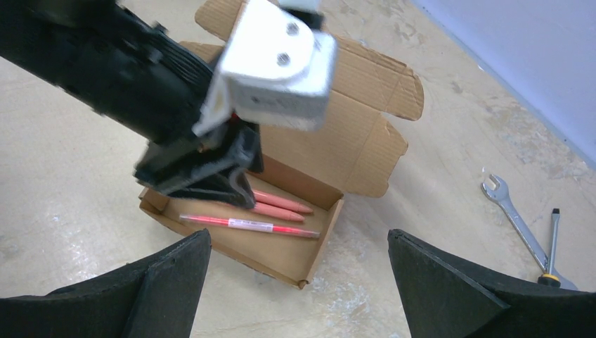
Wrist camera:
With the picture turned half a revolution, where would the gripper lie relative to the wrench at (497,193), left or right?
Answer: right
With pixel x increasing to the right, is the image centre's x minus the wrench at (497,193)'s x-coordinate positive or negative?
Answer: negative
